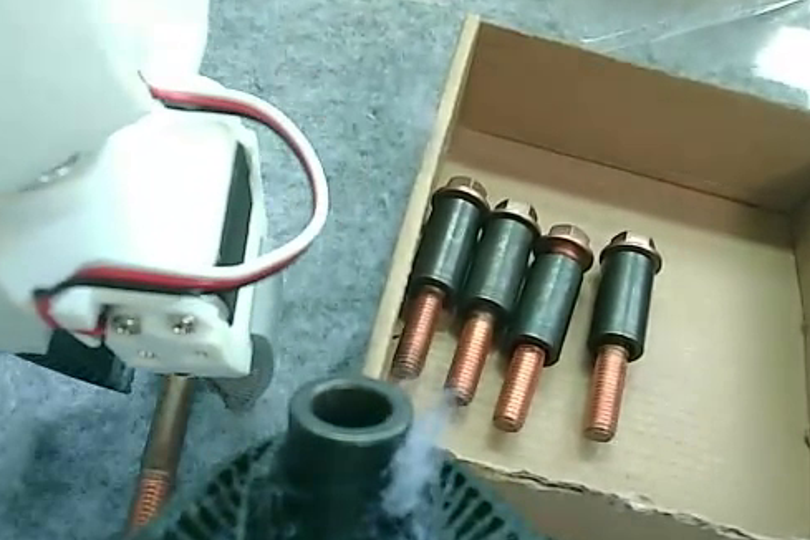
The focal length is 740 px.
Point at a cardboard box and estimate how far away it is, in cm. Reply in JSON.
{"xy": [747, 472], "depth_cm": 23.7}
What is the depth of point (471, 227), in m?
0.250
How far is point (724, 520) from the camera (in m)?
0.228
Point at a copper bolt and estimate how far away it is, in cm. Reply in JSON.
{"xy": [610, 363], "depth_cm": 23.7}
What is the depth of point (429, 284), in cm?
24.0
